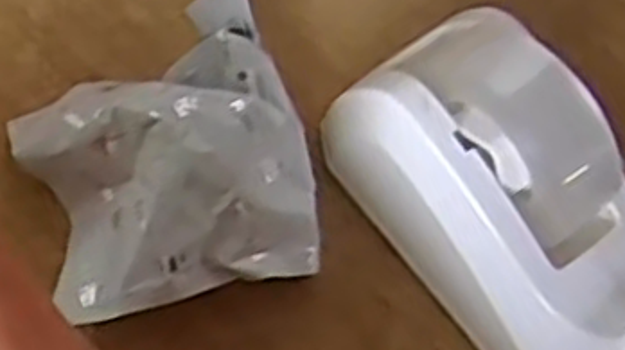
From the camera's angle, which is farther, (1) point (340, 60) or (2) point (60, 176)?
(1) point (340, 60)

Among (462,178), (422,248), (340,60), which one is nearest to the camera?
(462,178)

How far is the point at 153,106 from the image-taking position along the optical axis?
30.4cm

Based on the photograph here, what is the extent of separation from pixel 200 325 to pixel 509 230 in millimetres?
93

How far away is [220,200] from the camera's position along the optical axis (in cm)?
29.5

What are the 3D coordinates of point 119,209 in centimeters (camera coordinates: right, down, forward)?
(-5.5, 1.0, 30.6)

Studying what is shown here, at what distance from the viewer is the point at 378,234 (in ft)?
1.063

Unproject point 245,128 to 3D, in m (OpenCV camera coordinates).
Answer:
(-0.019, -0.013, 0.303)

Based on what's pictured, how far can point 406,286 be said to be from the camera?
32.0 cm

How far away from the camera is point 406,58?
0.297 m

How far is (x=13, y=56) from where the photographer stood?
1.108 ft

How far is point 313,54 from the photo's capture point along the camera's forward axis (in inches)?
13.72

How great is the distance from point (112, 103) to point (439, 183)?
0.321 ft

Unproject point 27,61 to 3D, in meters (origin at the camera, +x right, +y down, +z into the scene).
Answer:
(-0.090, -0.036, 0.338)

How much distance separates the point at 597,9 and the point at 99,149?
0.168m

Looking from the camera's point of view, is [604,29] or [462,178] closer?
[462,178]

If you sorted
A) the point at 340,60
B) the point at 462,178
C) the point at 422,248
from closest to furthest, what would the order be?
the point at 462,178 < the point at 422,248 < the point at 340,60

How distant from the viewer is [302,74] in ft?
1.137

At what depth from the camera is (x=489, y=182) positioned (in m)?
0.275

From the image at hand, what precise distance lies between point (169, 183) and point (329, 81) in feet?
0.228

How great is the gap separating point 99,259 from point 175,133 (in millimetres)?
41

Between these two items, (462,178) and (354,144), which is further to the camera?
(354,144)

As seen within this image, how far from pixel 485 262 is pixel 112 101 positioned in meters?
0.114
